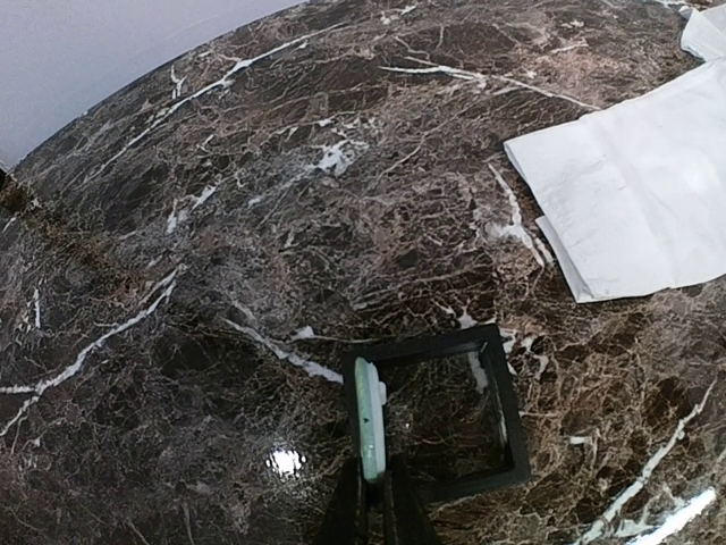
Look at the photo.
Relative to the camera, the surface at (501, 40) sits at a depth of 26.5 centimetres.
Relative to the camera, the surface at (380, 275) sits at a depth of 19.8 centimetres.
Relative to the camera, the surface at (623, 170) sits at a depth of 18.2 centimetres.
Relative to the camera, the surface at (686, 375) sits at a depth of 14.2 centimetres.
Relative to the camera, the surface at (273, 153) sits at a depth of 24.9 centimetres.
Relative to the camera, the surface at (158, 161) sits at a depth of 27.4 centimetres.
